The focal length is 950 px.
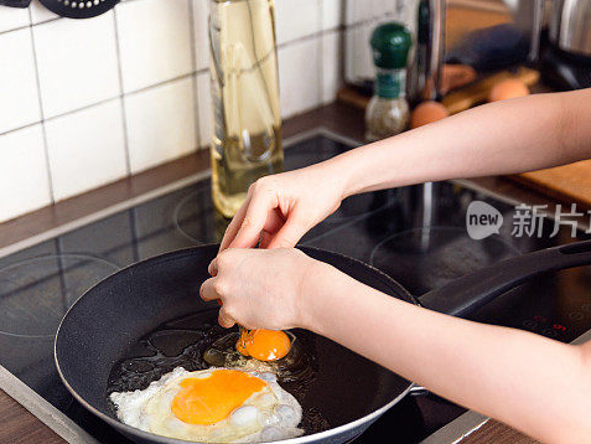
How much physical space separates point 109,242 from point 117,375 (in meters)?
0.31

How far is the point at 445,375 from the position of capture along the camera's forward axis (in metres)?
0.73

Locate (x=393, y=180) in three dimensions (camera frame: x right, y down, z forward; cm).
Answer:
(11, -5, 105)

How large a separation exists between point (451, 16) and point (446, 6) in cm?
3

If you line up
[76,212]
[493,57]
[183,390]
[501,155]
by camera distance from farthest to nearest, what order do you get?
[493,57], [76,212], [501,155], [183,390]

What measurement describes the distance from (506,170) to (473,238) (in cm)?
17

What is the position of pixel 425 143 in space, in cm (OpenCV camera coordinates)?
(14, -9, 104)

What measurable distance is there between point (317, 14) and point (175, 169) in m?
0.36

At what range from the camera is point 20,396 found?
93 cm

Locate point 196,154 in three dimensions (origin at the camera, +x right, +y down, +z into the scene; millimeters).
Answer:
(-153, -104, 1462)

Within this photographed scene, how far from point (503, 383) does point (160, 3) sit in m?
0.81

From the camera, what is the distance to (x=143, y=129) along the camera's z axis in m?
1.37

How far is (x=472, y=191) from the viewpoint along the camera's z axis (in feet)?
4.43

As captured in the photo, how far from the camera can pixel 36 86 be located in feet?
4.03

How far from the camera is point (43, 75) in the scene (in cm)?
123

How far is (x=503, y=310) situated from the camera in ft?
3.54

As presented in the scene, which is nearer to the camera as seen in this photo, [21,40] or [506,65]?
[21,40]

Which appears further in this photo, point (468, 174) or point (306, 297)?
point (468, 174)

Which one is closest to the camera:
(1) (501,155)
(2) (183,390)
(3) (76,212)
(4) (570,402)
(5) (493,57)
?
(4) (570,402)

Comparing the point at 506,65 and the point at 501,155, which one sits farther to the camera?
the point at 506,65

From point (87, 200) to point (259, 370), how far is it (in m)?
0.48

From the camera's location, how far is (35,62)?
3.98ft

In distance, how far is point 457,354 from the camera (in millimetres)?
722
